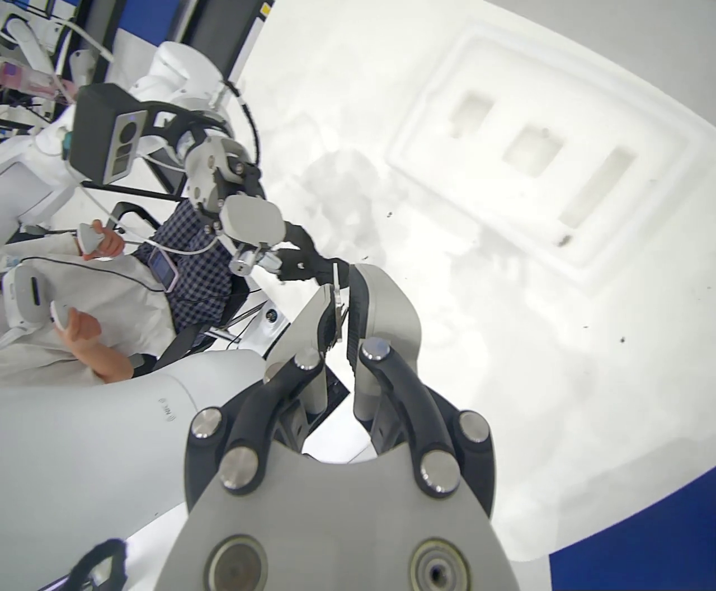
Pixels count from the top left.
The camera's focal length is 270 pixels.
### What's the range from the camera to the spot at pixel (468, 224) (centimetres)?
Somewhere near 38.2 cm.

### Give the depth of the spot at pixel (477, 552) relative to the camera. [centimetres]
Its depth is about 4.6 cm.

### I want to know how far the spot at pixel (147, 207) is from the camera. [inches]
Approximately 71.4 in.

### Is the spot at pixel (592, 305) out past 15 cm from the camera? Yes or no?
Yes.

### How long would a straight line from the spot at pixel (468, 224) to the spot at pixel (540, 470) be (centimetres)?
Best guess: 37.1 cm.

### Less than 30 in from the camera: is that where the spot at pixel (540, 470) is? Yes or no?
Yes.

